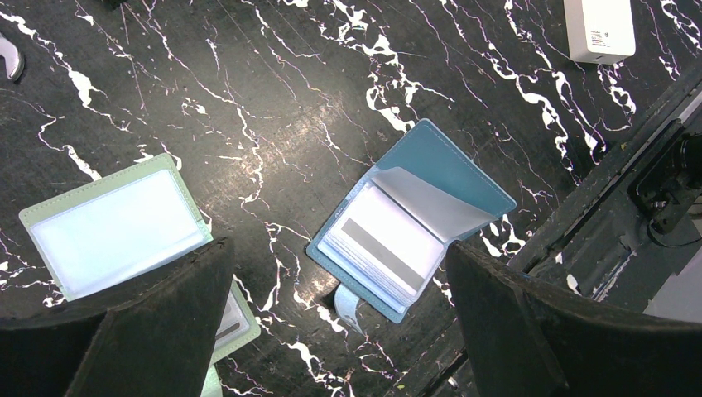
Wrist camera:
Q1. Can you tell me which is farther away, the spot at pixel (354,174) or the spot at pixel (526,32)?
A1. the spot at pixel (526,32)

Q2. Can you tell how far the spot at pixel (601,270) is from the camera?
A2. 0.383 metres

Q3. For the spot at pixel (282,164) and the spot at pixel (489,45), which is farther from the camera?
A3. the spot at pixel (489,45)

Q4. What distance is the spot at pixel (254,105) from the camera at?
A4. 0.298 metres

